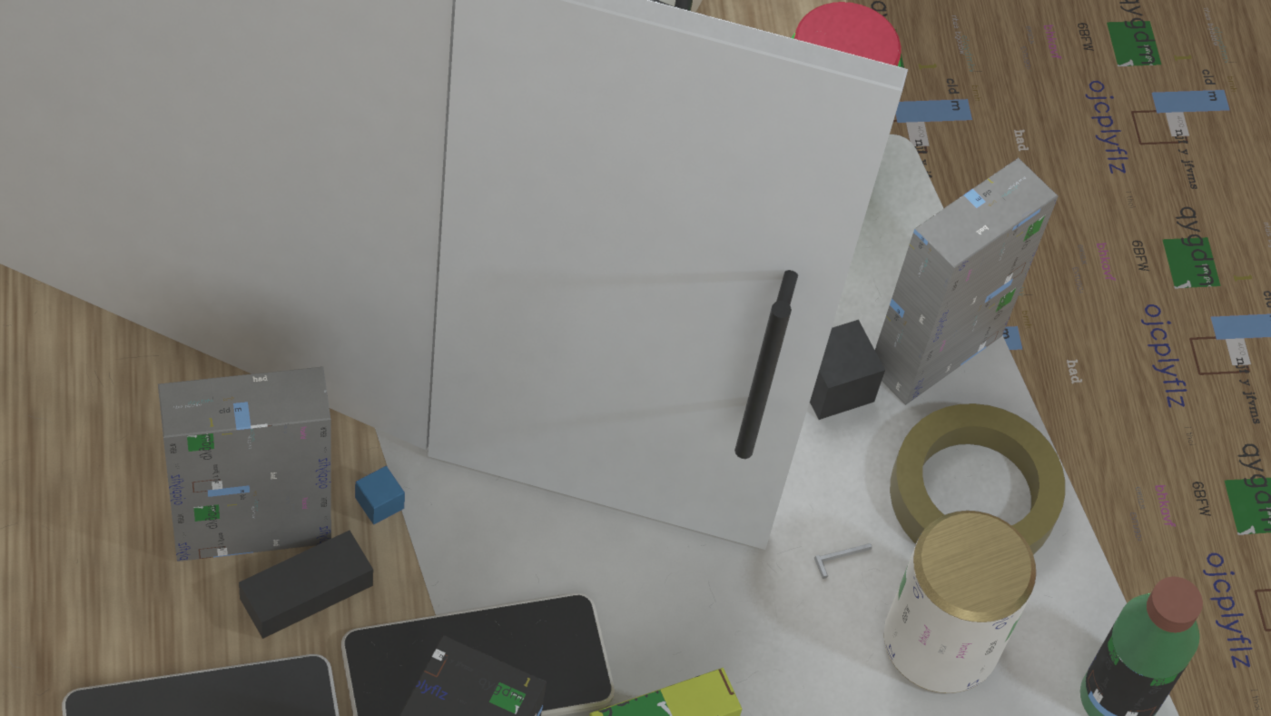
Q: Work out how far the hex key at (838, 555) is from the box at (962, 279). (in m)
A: 0.19 meters
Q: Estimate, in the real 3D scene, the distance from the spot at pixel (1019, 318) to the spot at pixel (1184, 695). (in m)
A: 0.47 meters
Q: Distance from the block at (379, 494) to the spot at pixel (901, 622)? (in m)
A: 0.33 meters
